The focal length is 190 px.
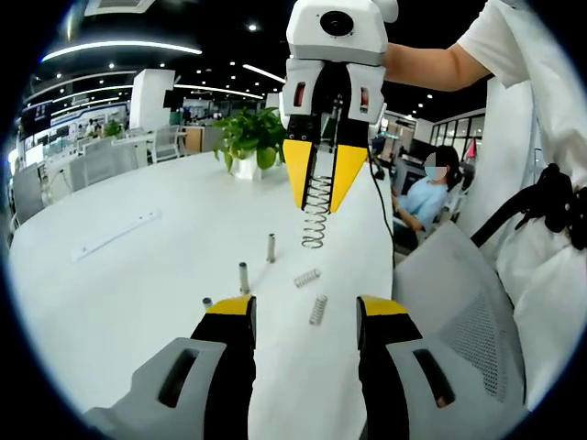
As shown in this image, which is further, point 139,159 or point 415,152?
point 415,152

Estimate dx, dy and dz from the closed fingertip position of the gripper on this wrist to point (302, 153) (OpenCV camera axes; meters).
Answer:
(-0.004, -0.100, 0.011)

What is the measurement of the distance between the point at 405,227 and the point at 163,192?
1.160 m

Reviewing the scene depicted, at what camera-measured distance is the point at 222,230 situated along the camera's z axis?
413 mm

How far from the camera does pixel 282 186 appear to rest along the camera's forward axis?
2.407 feet

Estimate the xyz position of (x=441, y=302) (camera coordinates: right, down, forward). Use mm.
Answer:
(218, 137, 226)

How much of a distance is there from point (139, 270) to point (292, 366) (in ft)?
0.979

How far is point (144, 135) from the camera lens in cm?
228.3

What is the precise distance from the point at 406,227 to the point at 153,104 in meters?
6.098

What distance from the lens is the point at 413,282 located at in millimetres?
310

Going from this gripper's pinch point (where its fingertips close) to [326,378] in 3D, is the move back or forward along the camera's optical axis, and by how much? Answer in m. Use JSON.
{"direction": "forward", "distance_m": 0.054}

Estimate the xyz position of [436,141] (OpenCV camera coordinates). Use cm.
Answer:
(431.7, -237.3, 491.1)

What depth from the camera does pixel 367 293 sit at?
1.018 ft

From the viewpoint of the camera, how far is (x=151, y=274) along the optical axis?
25.1 centimetres

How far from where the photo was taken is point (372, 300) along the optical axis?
0.307ft

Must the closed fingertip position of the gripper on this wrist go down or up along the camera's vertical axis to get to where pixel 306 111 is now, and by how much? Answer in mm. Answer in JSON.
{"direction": "up", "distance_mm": 134}

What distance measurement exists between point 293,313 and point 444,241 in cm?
28.9

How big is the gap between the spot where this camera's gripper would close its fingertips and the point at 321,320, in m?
0.168

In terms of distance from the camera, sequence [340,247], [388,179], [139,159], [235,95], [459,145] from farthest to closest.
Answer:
[235,95] > [459,145] > [139,159] > [388,179] > [340,247]

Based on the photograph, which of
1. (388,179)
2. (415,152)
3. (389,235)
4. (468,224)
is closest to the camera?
(389,235)

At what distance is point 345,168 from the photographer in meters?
0.123

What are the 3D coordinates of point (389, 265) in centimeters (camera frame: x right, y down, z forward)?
(19.1, 11.1, 39.0)

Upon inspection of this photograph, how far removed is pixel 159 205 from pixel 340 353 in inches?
22.44

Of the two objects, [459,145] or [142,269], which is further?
[459,145]

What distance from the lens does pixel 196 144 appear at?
4190mm

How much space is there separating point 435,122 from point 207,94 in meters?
7.690

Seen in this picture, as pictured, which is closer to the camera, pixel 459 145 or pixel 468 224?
pixel 468 224
